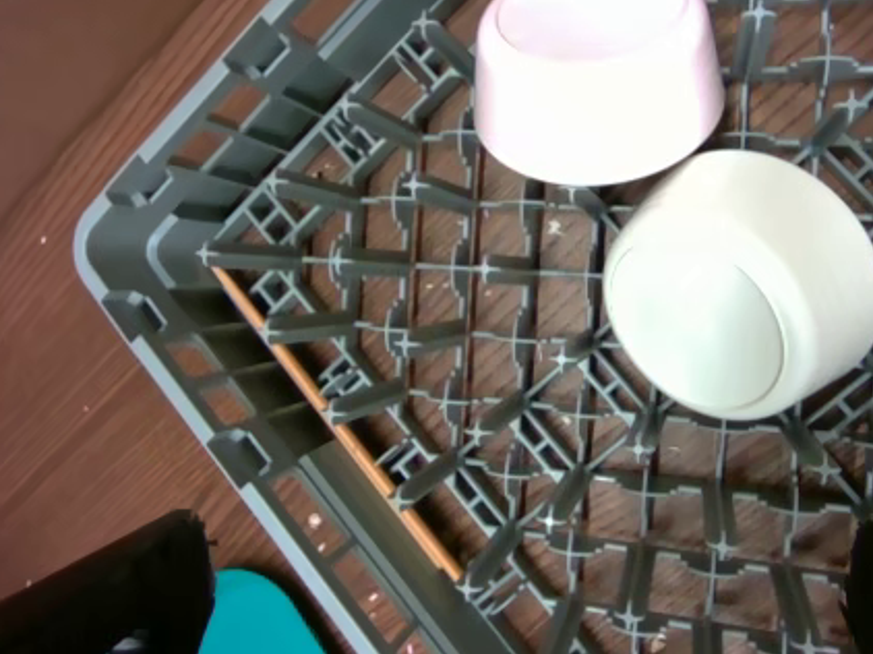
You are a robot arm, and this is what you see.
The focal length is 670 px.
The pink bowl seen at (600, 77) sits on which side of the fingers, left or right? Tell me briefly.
Should be right.

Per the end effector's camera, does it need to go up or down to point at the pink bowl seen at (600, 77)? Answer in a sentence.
Shift up, then it points at the pink bowl seen at (600, 77).

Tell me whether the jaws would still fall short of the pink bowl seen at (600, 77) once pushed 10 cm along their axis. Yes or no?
Yes.

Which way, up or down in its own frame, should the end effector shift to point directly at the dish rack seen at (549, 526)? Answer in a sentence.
In the gripper's frame, pointing straight at the dish rack seen at (549, 526) requires the gripper to move down.

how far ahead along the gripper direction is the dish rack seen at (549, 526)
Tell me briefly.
22.5 cm from the fingertips.

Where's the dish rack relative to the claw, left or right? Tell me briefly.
Right, that's it.

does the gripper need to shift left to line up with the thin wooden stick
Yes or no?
Yes.

